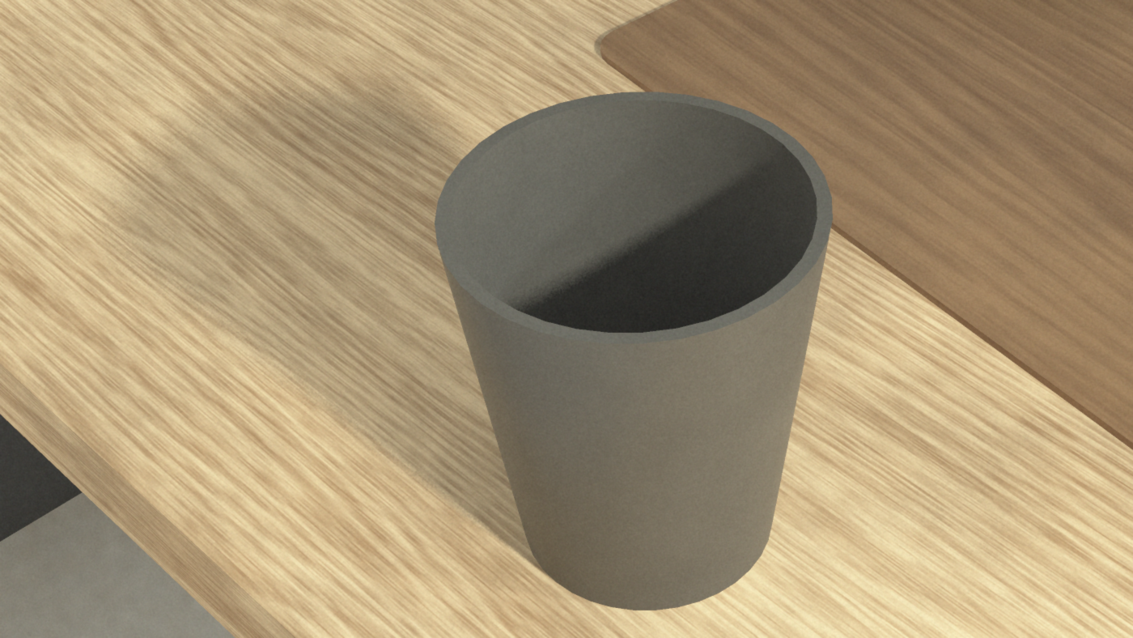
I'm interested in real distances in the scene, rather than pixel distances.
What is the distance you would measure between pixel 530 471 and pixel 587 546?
0.070ft

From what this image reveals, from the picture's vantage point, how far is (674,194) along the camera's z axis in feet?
1.64

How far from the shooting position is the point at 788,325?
44.9cm

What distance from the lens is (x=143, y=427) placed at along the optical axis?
0.55 meters

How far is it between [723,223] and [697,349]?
0.07 meters

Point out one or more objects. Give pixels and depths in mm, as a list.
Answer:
- cup (638, 248): 508 mm

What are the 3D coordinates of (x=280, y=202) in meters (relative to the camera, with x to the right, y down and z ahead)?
(-0.074, -0.030, 0.610)

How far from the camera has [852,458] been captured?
529mm

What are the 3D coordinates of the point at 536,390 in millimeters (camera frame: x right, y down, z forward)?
(-6, 14, 452)

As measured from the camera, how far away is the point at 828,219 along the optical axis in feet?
1.50

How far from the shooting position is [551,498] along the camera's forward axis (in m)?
0.48

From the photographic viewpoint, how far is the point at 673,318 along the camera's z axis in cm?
51.7

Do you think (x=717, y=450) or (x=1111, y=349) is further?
(x=1111, y=349)

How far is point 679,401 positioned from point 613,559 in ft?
0.17

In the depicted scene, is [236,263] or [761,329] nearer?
[761,329]

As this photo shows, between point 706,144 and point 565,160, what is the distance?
0.097 feet

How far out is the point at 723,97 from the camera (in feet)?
2.06

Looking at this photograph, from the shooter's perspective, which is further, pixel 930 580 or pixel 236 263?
pixel 236 263
